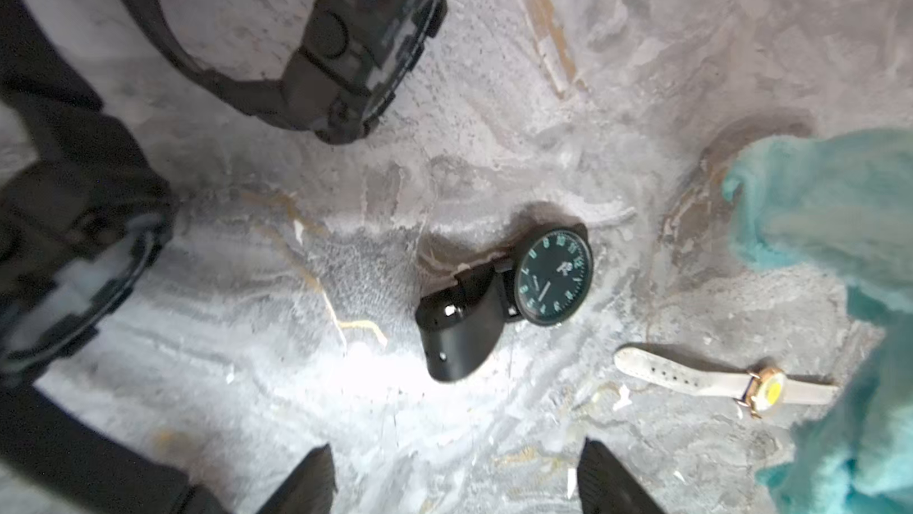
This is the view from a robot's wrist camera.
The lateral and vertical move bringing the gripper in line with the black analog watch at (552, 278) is 4 centimeters right and 1 centimeter up.
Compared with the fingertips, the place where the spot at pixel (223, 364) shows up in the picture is higher.
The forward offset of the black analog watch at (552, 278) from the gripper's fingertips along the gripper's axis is 7 centimeters.
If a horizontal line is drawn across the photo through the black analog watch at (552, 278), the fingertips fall below it.
